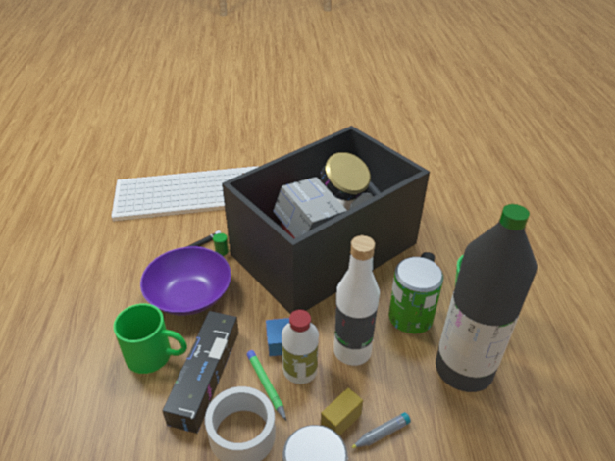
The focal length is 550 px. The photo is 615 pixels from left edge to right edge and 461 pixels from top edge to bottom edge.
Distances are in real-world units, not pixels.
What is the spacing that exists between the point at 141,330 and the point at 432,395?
46.5 centimetres

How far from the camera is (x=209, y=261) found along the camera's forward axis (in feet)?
3.265

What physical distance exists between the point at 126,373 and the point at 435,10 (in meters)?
1.710

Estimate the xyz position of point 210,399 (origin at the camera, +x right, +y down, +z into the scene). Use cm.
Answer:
(-14.4, 25.0, 80.5)

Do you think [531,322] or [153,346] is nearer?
[153,346]

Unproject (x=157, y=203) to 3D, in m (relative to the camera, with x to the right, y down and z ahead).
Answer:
(-0.315, -0.057, 1.138)

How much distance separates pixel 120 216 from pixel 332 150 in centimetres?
45.3

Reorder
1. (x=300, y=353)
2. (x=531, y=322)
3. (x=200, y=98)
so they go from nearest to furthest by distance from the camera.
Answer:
(x=300, y=353), (x=531, y=322), (x=200, y=98)

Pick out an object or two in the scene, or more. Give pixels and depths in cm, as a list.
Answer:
- keyboard [172, 194]: 116.0 cm
- box [306, 206]: 88.6 cm
- can [415, 295]: 84.6 cm
- marker [384, 430]: 76.5 cm

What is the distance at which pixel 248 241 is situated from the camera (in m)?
0.949

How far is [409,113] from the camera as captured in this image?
1452mm

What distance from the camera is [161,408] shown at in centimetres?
80.0

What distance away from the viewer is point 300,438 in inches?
28.83

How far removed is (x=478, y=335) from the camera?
746 mm

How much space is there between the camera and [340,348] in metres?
0.849

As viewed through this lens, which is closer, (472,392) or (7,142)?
(472,392)

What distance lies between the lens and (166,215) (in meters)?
1.132

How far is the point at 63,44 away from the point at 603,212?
65.81 inches
